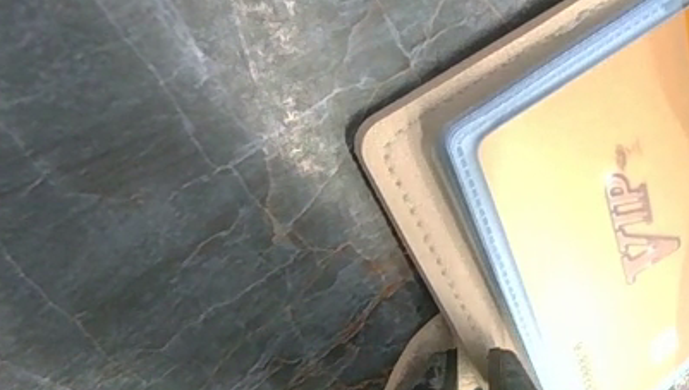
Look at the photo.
The point at (71,382) sits 0.119 m from the camera.
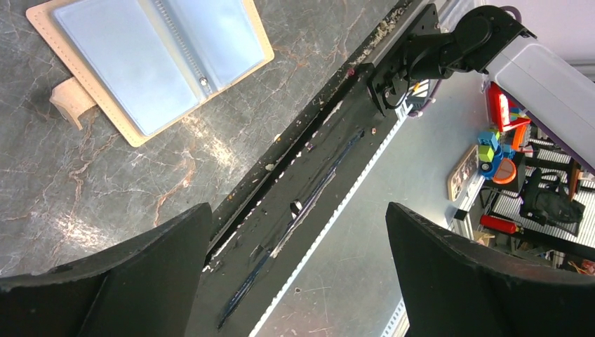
The point at (573,222) sits 2.938 m from the camera.
